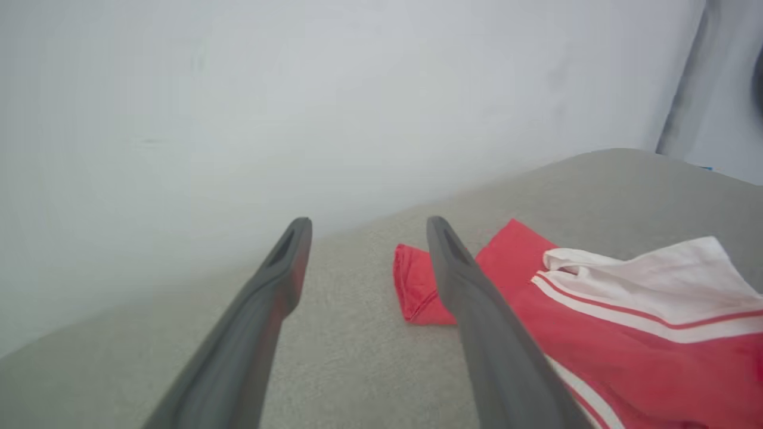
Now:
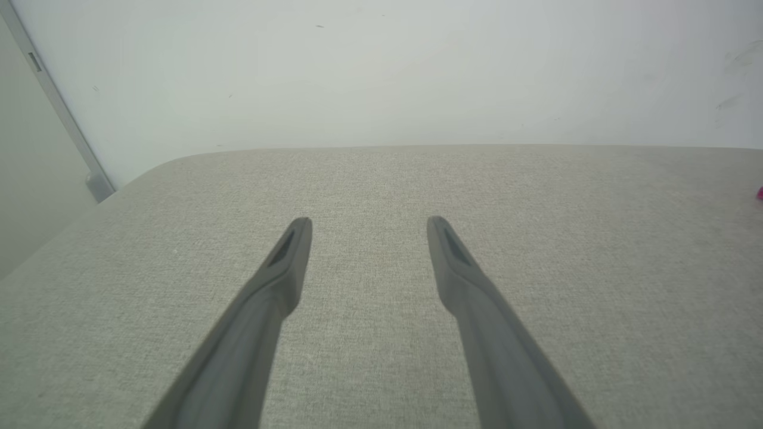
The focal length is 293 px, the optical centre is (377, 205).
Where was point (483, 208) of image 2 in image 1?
[382, 351]
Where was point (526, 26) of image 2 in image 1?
[379, 92]
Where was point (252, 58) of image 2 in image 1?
[68, 187]
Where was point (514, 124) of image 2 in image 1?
[396, 180]
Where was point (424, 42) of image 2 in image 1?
[280, 126]
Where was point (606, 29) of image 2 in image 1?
[451, 80]
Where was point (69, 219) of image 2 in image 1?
out of view
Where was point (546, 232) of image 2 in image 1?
[452, 367]
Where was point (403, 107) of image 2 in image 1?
[279, 193]
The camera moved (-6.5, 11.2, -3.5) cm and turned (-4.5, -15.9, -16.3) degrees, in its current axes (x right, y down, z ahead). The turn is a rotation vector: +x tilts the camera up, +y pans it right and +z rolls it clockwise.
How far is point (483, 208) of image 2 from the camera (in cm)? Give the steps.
In image 1: (382, 351)
Lens distortion: small
With the camera's turn undone = (382, 351) rotated by (4.5, 15.9, 16.3) degrees = (425, 334)
Disparity in y = 334 - 208 = 126 px
Pixels from centre = 334 - 205 = 129 px
Depth = (focal length * move down - pixels from centre * move ahead) / disparity = (293 * 11.2 - 129 * (-3.5)) / 126 = (3281.6 - (-451.5)) / 126 = 3733.1 / 126 = 29.6 cm
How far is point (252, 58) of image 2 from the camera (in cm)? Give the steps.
In image 1: (68, 187)
Lens distortion: too large to triangulate
Depth: about 57.8 cm
